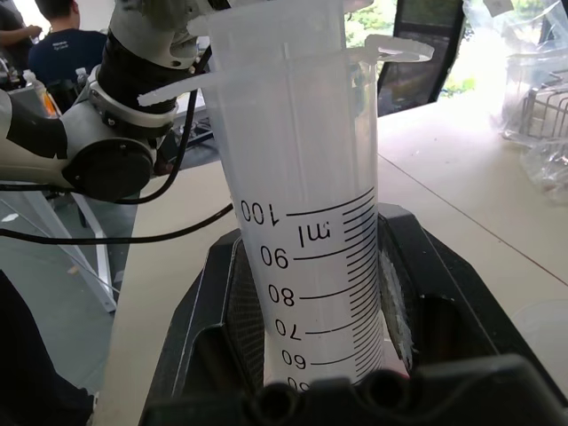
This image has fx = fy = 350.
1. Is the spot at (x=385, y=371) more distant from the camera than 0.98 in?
yes
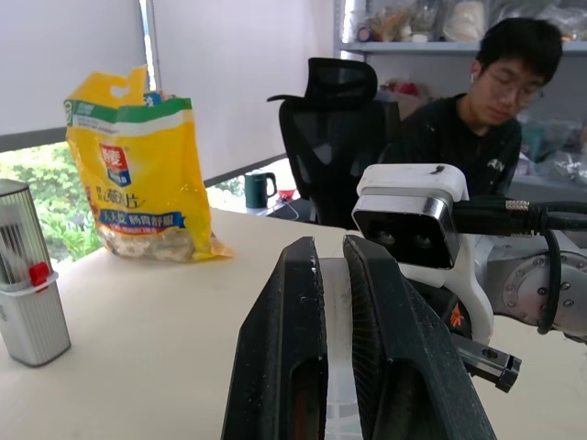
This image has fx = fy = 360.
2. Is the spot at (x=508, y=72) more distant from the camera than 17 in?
yes
